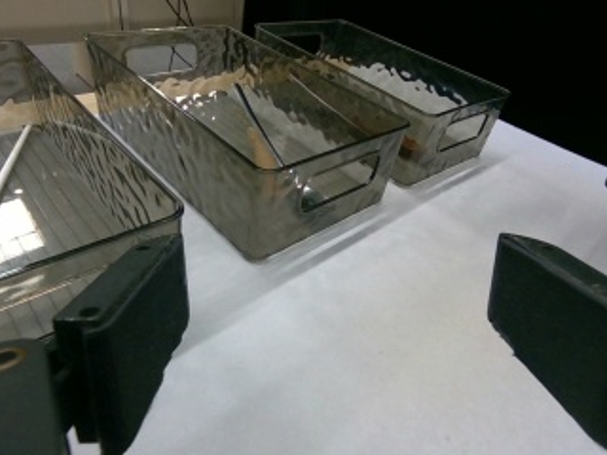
Q1. Quick one: depth of the spot at pixel 380,368? Use mm.
A1. Close to 238 millimeters.

Q2. Distance from the spot at pixel 575,215 to the spot at pixel 346,253? Use mm.
A2. It's about 263 millimeters.

Q3. Which is nearer to the camera, would you say: the spot at pixel 16,135 or the spot at pixel 547,300?
A3. It looks like the spot at pixel 547,300 is nearer.

Q4. the camera and the spot at pixel 272,112 more than 300 millimeters apart?
A4. Yes.

Q5. How far off is the spot at pixel 346,253 from whoever took this picture? Use mm.
A5. Somewhere near 311 millimeters.

